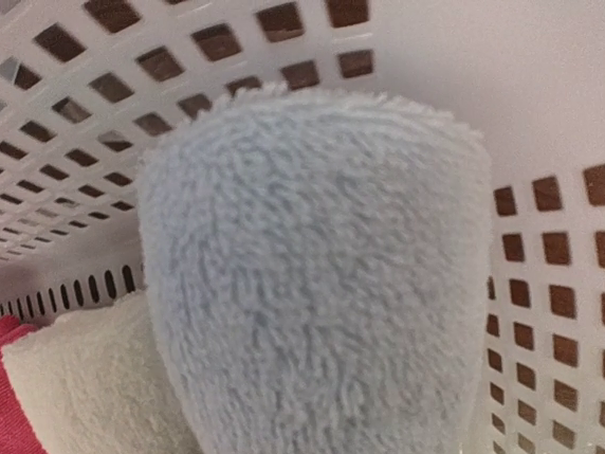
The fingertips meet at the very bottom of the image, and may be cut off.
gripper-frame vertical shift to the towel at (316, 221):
up: 7.2 cm
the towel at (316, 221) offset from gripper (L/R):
left: 0.4 cm
